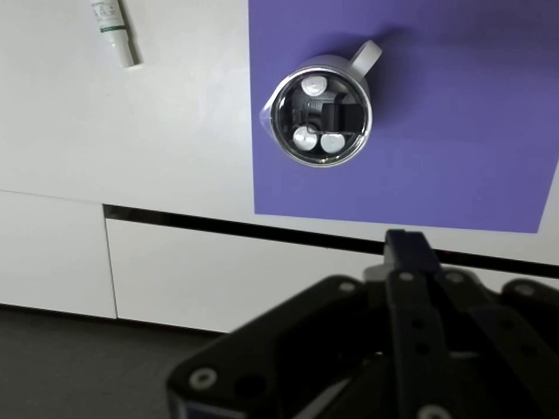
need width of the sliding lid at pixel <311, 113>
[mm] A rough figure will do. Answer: 80
